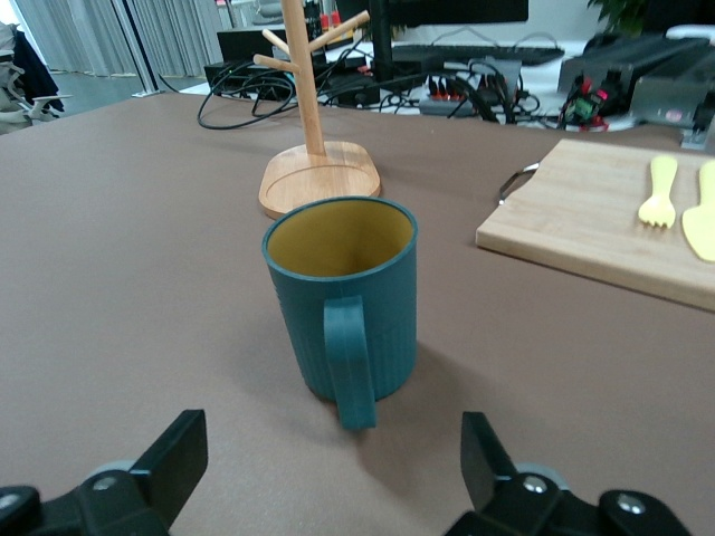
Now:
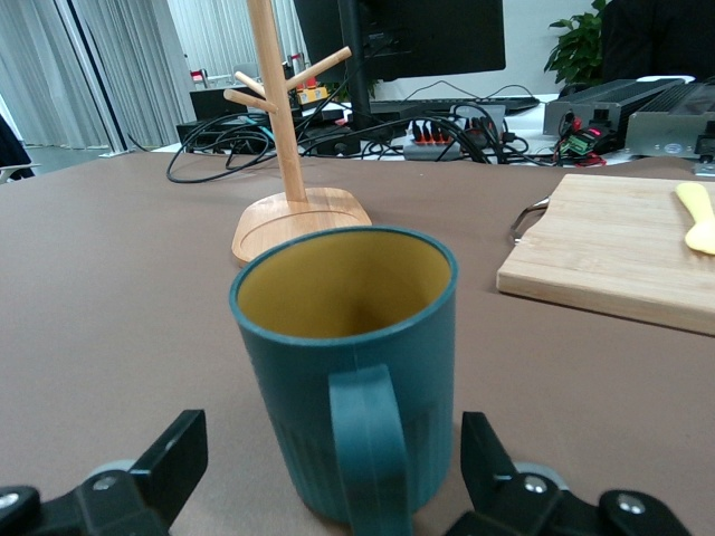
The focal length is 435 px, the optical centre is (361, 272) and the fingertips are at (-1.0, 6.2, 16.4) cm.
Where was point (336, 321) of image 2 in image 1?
[334, 264]
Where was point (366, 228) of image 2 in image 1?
[362, 197]
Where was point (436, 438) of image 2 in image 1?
[398, 348]
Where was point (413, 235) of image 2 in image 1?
[393, 205]
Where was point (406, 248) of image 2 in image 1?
[387, 215]
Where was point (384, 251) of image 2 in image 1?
[372, 216]
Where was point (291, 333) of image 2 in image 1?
[301, 272]
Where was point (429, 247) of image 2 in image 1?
[402, 215]
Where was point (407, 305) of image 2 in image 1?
[385, 255]
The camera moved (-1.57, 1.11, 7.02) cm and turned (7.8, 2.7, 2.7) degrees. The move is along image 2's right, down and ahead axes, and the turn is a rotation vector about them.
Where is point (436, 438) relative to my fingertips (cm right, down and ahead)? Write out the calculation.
Match in image 1: (398, 348)
Lens distortion: small
Corrected for the turn = (398, 348) rotated by (-7.8, -2.7, -2.7) degrees = (383, 409)
Shift in x = 383 − 436 = -53 px
Pixels from centre = 383 − 361 = 22 px
Depth = (focal length × move right − pixels from centre × move ahead) / shift = (435 × (-1.57) − 22 × 7.02) / (-53) = (-682.95 − 154.44) / (-53) = -837.39 / (-53) = 15.8 cm
Right of the camera = (x − centre x) × depth / focal length = (436 − 361) × 15.8 / 435 = 2.7 cm
Down from the camera = (y − centre y) × depth / focal length = (438 − 272) × 15.8 / 435 = 6.0 cm
From the fingertips = (right, down, depth) − fingertips = (2.7, 6.0, 15.8) − (-1.0, 6.2, 16.4) = (3.7, -0.2, -0.6) cm
Between the fingers? maybe
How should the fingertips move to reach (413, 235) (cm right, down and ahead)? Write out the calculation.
Match in image 1: (393, 205)
Lens distortion: small
Corrected for the turn = (393, 205) rotated by (-7.8, -2.7, -2.7) degrees = (370, 264)
Shift in x = 370 − 413 = -43 px
Pixels from centre = 370 − 361 = 9 px
Depth = (focal length × move right − pixels from centre × move ahead) / shift = (435 × (-1.57) − 9 × 7.02) / (-43) = (-682.95 − 63.18) / (-43) = -746.13 / (-43) = 17.4 cm
Right of the camera = (x − centre x) × depth / focal length = (413 − 361) × 17.4 / 435 = 2.1 cm
Down from the camera = (y − centre y) × depth / focal length = (235 − 272) × 17.4 / 435 = -1.5 cm
From the fingertips = (right, down, depth) − fingertips = (2.1, -1.5, 17.4) − (-1.0, 6.2, 16.4) = (3.1, -7.7, 1.0) cm
Between the fingers? no
